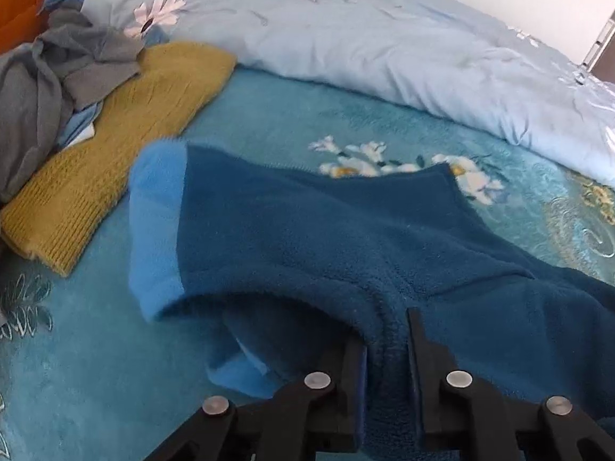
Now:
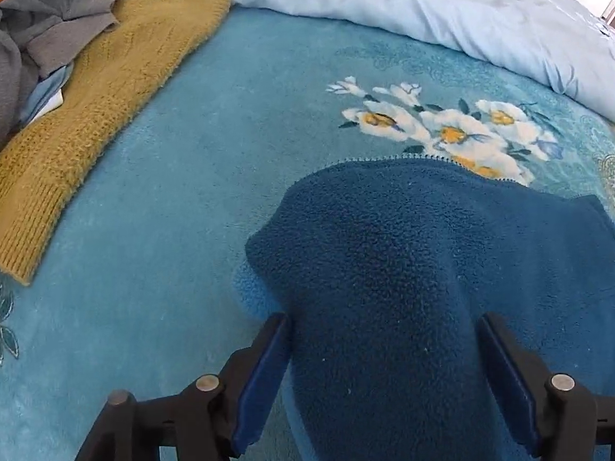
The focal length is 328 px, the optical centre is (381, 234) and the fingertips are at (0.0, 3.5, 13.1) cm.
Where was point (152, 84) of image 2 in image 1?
[171, 132]
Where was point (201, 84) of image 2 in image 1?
[211, 136]
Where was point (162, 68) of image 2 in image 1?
[180, 120]
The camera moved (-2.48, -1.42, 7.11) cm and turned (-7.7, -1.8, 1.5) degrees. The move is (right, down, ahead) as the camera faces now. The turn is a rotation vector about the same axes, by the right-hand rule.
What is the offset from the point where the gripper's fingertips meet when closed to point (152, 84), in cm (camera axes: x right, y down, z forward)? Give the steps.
Same point in image 1: (171, 132)
Lens distortion: too large to triangulate
Depth ≈ 20.1 cm
Right of the camera ≈ -19.1 cm
Down from the camera ≈ -12.5 cm
Offset = (right, down, depth) - fingertips = (-19.1, -12.5, 20.1) - (0.0, 3.5, 13.1) = (-19.1, -16.0, 7.0) cm
If I closed now, would that point be between the fingertips? no
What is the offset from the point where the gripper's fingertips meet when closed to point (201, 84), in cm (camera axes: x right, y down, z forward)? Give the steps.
Same point in image 1: (211, 136)
Lens distortion: too large to triangulate
Depth ≈ 23.1 cm
Right of the camera ≈ -15.6 cm
Down from the camera ≈ -13.0 cm
Offset = (right, down, depth) - fingertips = (-15.6, -13.0, 23.1) - (0.0, 3.5, 13.1) = (-15.6, -16.5, 10.0) cm
If I closed now, would that point be between the fingertips? no
